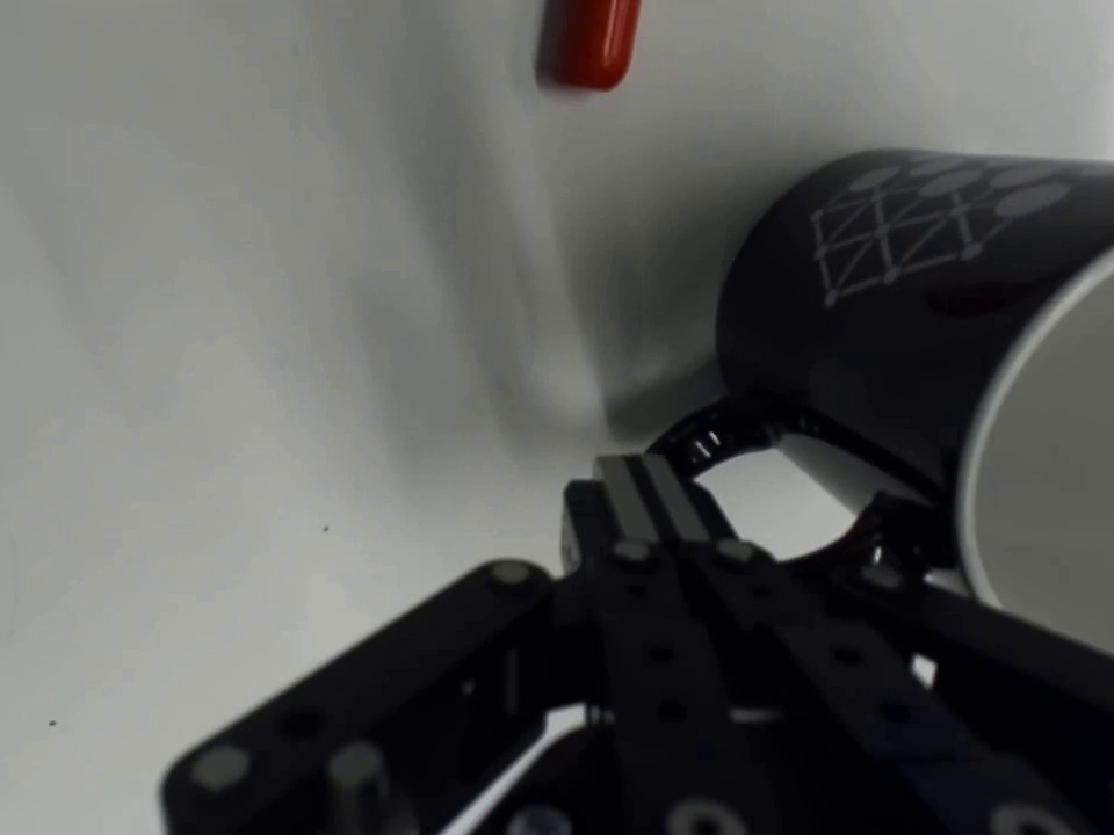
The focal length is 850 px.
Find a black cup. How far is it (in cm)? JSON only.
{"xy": [967, 340], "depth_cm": 13.7}
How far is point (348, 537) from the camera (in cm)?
23.4
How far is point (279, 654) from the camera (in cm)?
24.4
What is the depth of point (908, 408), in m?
0.147
